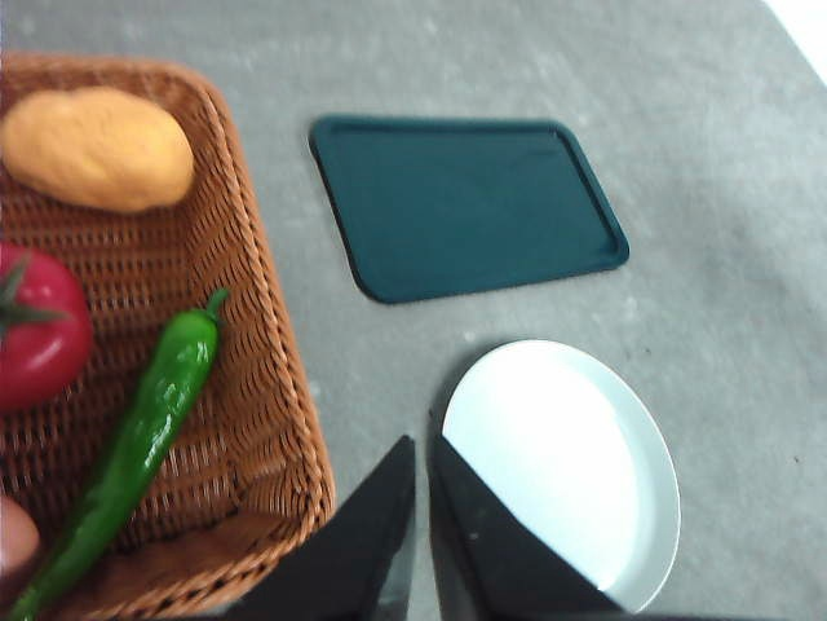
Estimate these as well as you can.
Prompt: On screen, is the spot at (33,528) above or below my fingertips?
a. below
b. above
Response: a.

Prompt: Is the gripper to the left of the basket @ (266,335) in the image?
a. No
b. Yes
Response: a.

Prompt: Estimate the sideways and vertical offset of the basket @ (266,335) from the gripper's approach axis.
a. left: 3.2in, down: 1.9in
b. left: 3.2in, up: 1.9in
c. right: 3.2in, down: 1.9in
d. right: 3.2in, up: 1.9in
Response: a.

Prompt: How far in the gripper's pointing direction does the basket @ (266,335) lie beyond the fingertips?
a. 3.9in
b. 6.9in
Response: b.

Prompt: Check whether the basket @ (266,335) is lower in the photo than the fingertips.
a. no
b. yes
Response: a.

